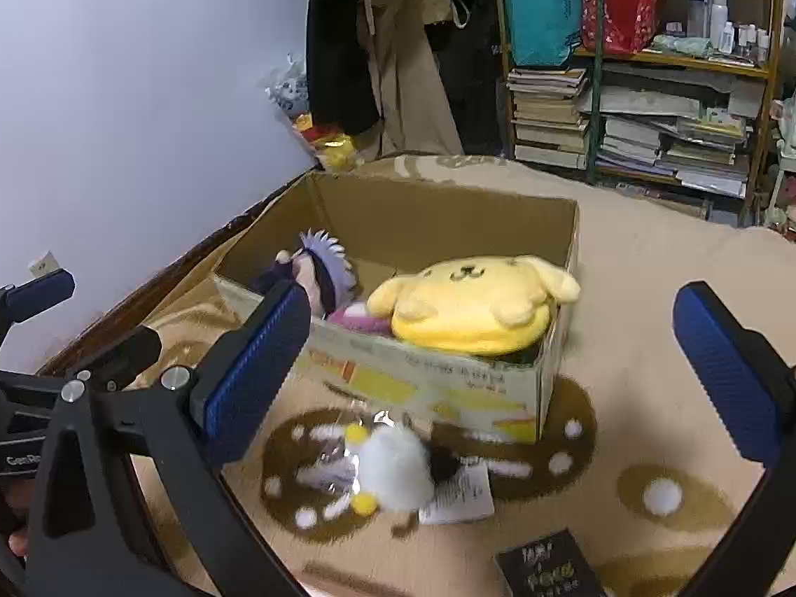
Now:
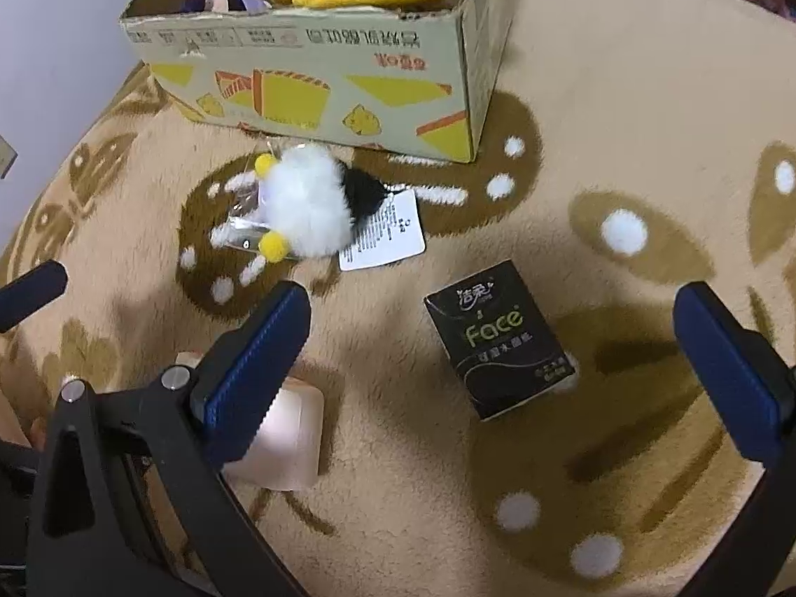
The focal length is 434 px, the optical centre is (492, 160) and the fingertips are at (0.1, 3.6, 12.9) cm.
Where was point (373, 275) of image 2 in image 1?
[448, 529]
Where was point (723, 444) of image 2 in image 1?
out of view
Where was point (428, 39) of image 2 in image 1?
[512, 381]
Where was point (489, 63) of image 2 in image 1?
[555, 362]
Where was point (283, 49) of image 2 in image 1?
[380, 358]
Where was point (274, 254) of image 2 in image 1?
[365, 509]
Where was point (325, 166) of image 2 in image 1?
[414, 451]
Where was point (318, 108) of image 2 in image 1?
[404, 395]
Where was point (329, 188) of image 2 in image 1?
[417, 470]
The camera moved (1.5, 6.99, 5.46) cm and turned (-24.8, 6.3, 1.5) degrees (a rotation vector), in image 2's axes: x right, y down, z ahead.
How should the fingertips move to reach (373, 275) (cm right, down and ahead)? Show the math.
In image 1: (448, 529)
Lens distortion: large, but it mostly cancels out here
Corrected for the turn = (448, 529) rotated by (24.8, -6.3, -1.5) degrees = (419, 285)
Parallax in x = 419 − 373 = 46 px
Pixels from centre = 419 − 492 = -73 px
Depth = (focal length × move right − pixels from centre × move ahead) ÷ parallax = (434 × 1.5 − (-73) × 5.46) ÷ 46 = (651 − (-398.58)) ÷ 46 = 1049.58 ÷ 46 = 22.8 cm
Right of the camera ≈ -6.6 cm
Down from the camera ≈ 6.4 cm
Offset = (right, down, depth) − fingertips = (-6.6, 6.4, 22.8) − (0.1, 3.6, 12.9) = (-6.7, 2.8, 9.9) cm
If I closed now, would that point be between the fingertips? no
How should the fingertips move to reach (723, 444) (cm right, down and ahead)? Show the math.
In image 1: out of view, so can't triangulate
Estimated depth ≈ 16.2 cm
Right of the camera ≈ 11.8 cm
Down from the camera ≈ 14.5 cm
Offset = (right, down, depth) − fingertips = (11.8, 14.5, 16.2) − (0.1, 3.6, 12.9) = (11.7, 10.9, 3.3) cm
If I closed now, would that point be between the fingertips? no
